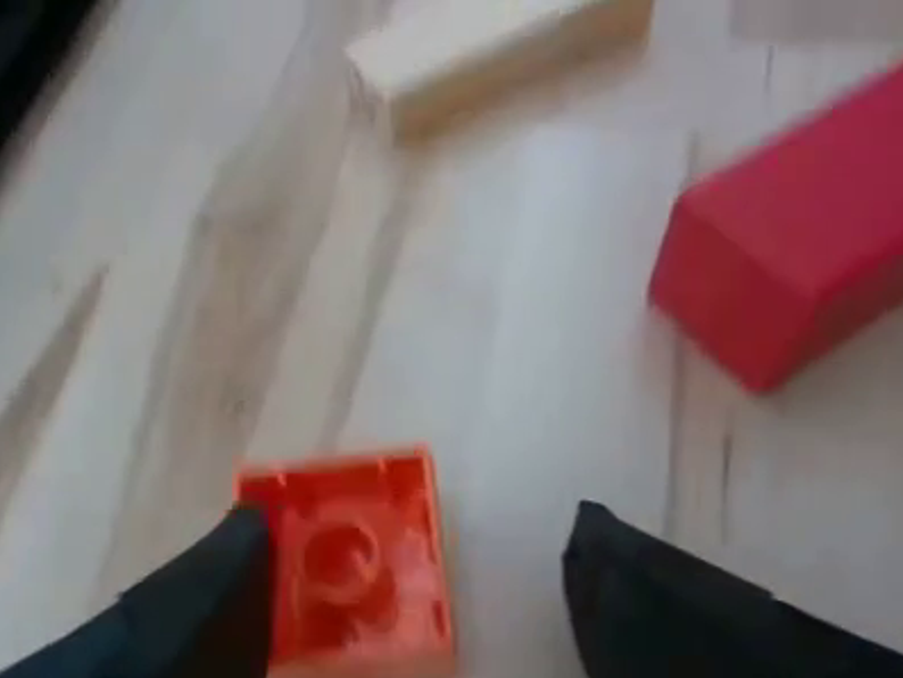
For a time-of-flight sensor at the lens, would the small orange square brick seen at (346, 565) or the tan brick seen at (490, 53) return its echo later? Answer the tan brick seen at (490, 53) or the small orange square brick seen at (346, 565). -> the tan brick
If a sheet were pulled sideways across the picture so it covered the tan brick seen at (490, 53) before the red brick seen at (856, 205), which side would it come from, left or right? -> left
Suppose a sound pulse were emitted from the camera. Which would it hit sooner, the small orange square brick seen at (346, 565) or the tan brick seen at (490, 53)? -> the small orange square brick
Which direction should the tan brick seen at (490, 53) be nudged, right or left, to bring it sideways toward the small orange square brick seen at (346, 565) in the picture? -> left
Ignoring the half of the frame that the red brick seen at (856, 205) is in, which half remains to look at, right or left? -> left
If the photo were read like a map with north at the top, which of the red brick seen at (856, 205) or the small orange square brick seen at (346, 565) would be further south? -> the small orange square brick
